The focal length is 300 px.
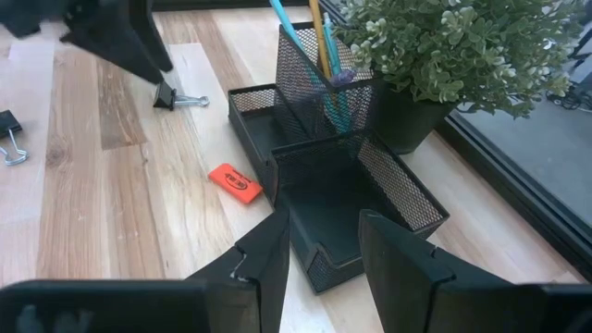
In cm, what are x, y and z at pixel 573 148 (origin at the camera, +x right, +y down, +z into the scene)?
(180.6, -12.9, 194.1)

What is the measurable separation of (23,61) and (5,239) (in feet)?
0.795

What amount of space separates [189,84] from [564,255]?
0.423m

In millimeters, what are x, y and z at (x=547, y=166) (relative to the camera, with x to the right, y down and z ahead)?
(1510, -13, 1795)

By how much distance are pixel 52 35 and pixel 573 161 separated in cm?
251.5

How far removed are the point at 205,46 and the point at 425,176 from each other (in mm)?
337

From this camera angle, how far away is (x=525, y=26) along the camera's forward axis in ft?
0.655

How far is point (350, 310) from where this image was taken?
215 millimetres

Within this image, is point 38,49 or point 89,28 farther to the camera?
point 38,49

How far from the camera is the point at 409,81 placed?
9.70 inches

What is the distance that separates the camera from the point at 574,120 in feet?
7.080

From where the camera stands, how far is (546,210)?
0.922 feet

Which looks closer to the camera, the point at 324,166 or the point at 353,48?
the point at 353,48

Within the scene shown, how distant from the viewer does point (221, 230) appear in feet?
0.793

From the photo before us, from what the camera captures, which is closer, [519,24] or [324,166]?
[519,24]

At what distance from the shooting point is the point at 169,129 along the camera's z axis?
0.306 m

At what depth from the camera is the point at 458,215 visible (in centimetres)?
28.7
